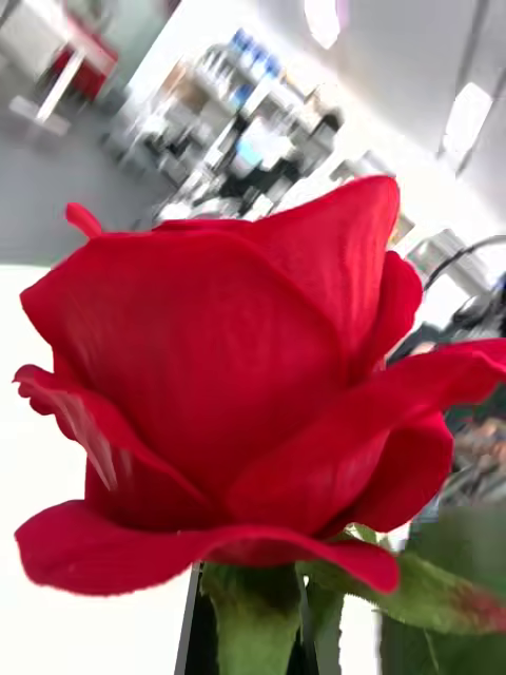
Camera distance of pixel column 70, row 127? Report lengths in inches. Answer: roughly 177.0 in
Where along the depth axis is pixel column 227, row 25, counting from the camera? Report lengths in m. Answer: roughly 5.932 m
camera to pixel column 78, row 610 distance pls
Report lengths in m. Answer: roughly 0.294 m
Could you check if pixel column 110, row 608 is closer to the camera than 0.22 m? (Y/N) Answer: N
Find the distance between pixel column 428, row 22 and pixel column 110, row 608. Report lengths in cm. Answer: roughly 444.5 cm
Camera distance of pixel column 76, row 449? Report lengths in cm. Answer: roughly 39.7 cm
